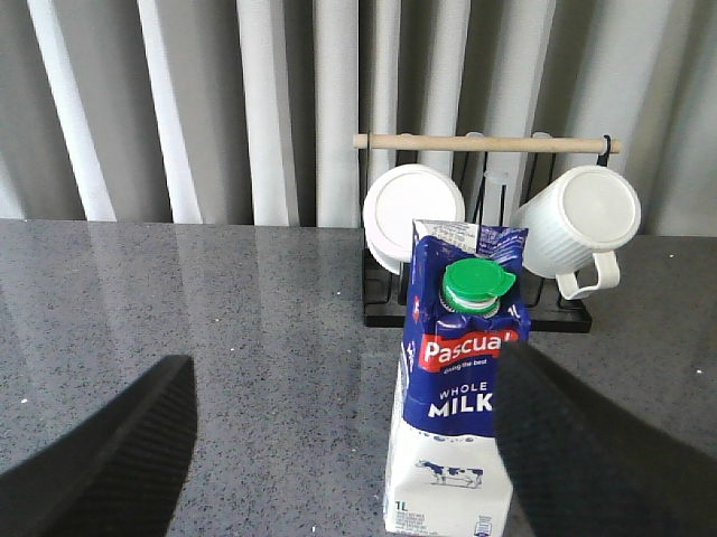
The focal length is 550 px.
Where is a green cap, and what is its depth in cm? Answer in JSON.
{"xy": [474, 280], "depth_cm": 27.7}
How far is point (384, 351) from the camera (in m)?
0.514
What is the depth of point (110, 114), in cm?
66.0
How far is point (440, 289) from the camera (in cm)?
28.5
